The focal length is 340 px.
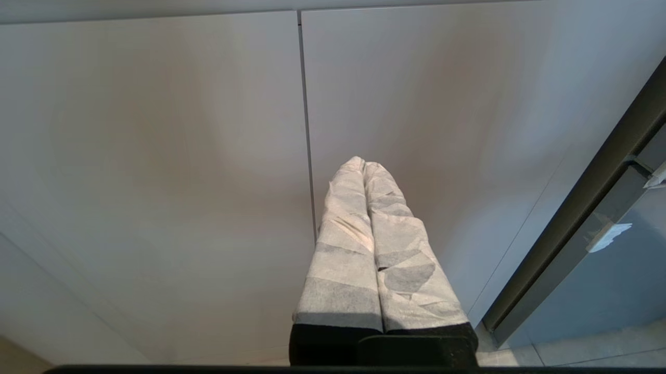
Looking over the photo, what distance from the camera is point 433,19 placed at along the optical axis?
1.227ft

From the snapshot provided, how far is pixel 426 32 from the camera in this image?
37.4 cm

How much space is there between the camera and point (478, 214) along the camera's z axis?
2.157 feet

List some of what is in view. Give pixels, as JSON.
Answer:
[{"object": "beige cabinet doors", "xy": [156, 182]}]

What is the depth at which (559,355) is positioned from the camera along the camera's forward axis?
114.4 cm

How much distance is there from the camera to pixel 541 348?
1164 mm
